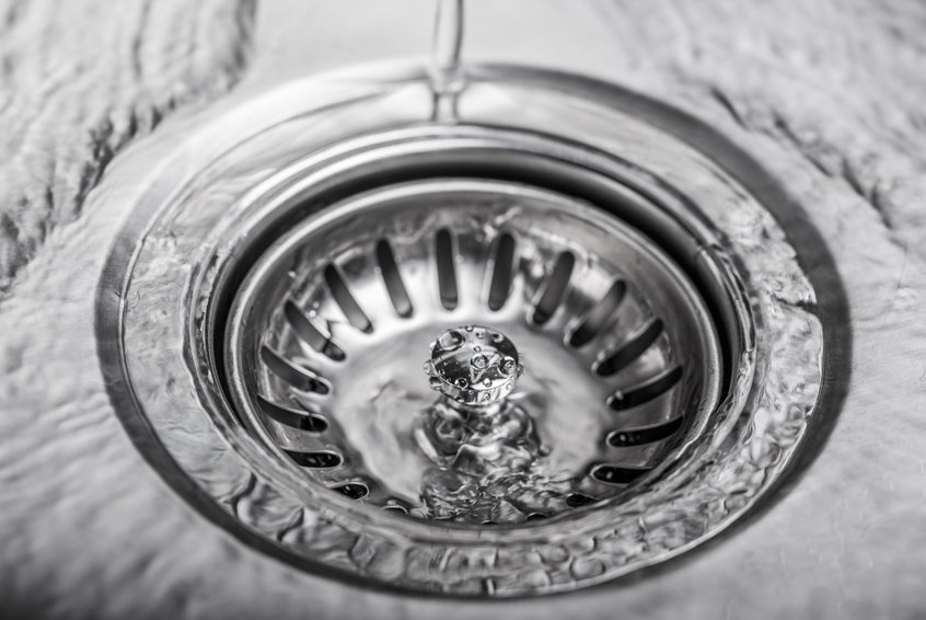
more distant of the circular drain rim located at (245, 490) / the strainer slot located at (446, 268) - The strainer slot
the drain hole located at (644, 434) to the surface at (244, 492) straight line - 0.071 m
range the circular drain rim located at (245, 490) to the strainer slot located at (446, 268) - 0.076 m
